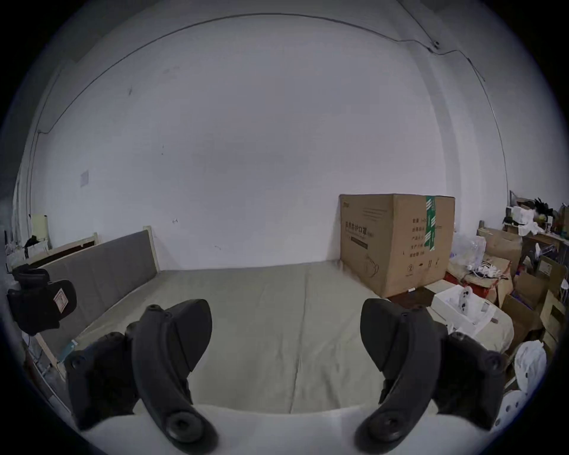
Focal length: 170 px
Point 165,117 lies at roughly 94.9 cm from the camera.
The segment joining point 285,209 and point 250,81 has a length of 106.7 cm.
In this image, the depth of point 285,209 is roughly 117.5 cm.
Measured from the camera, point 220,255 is 118.3 cm away.
